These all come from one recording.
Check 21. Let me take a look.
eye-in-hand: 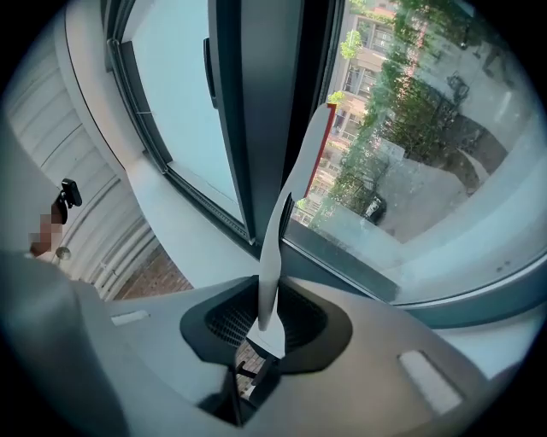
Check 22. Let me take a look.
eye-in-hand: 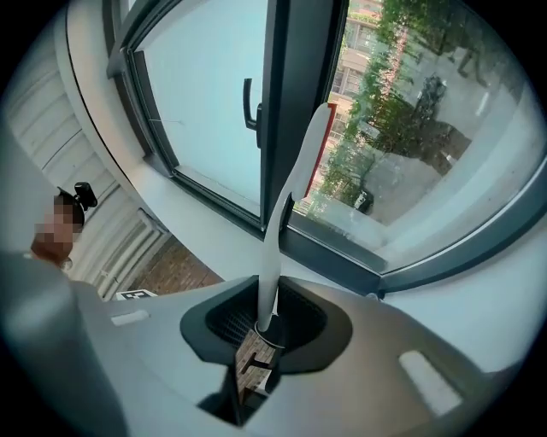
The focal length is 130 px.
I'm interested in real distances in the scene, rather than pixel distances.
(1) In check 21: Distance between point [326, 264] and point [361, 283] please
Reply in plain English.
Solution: Approximately 17.2 centimeters.
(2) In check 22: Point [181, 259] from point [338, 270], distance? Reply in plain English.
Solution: Straight line: 200.5 centimeters.
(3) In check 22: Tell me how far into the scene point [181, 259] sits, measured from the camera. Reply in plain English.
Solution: Around 161.4 centimeters.
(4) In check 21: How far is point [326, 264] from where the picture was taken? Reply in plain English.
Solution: 48.6 centimeters, roughly.
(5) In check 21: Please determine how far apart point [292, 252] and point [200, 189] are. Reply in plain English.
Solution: approx 52.1 centimeters
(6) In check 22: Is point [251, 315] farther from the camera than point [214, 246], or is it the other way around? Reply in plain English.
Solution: Farther: point [214, 246]
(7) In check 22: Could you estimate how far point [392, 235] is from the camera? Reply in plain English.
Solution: About 38.1 centimeters from the camera.
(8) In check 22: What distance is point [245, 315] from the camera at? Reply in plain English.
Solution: Somewhere near 8.7 centimeters.
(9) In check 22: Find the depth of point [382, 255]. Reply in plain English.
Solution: It's about 47.0 centimeters away.
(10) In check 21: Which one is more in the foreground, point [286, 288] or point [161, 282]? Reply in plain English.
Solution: Point [286, 288] sits closer.
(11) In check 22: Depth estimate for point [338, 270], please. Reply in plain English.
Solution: The depth is 55.7 centimeters.
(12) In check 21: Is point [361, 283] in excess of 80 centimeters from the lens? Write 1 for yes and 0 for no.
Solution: 0
